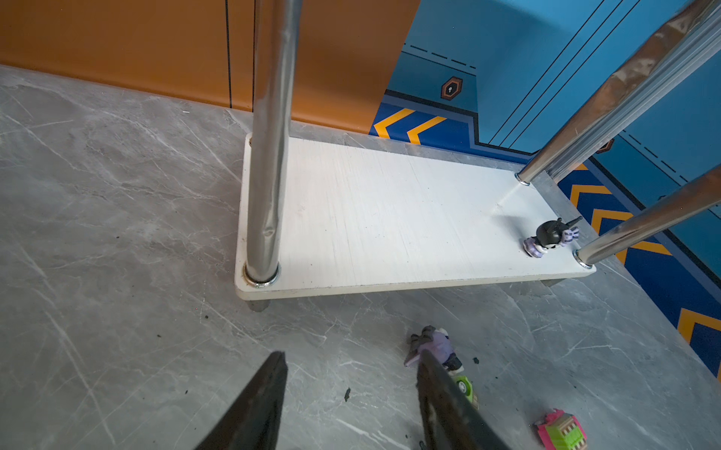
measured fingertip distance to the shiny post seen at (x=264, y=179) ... 8.8 centimetres.
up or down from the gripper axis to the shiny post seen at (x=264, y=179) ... Up.
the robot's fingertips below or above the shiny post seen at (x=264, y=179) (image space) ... Below.
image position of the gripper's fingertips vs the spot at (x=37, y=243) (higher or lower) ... Lower.
